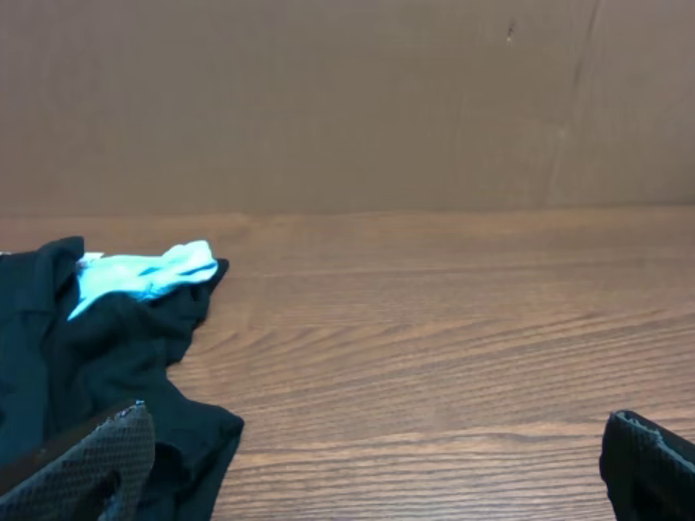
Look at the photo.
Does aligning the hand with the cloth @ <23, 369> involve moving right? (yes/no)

No

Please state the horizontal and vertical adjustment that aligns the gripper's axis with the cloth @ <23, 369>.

8.0 inches to the left; 3.9 inches down

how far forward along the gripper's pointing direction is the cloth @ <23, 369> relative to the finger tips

5.5 inches

